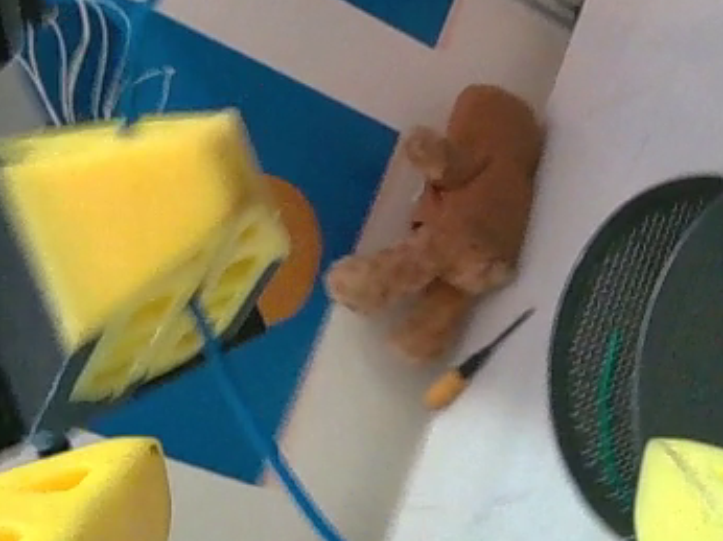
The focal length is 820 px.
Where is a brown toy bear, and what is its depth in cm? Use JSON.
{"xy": [460, 251], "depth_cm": 81.6}
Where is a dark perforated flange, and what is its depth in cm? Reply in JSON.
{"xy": [617, 272], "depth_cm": 39.9}
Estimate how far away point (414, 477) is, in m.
0.841
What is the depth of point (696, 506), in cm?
7.7
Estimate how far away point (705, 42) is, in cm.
72.2
